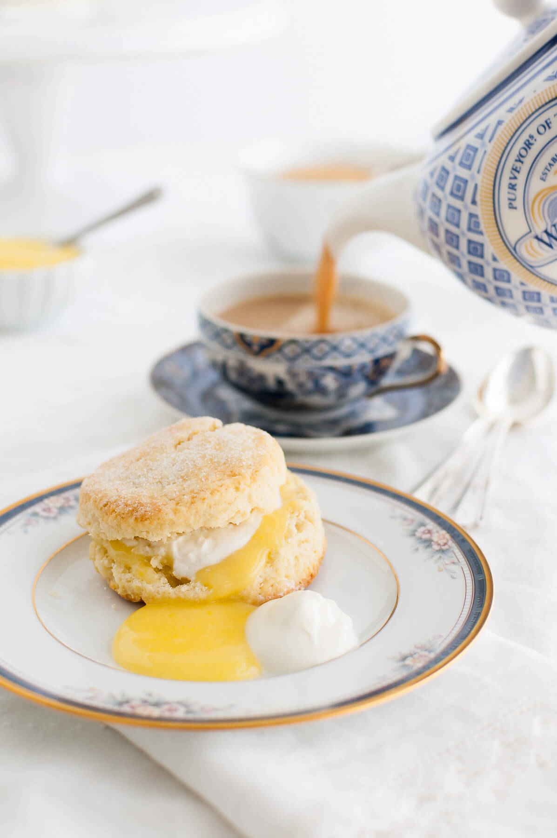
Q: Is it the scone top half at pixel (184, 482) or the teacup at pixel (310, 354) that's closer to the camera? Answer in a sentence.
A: The scone top half is closer to the camera.
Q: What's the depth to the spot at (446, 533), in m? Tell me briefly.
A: 0.440m from the camera.
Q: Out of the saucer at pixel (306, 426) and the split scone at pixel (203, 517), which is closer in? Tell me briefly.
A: The split scone, I think.
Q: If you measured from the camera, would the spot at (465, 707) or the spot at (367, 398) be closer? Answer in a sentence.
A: The closer one is the spot at (465, 707).
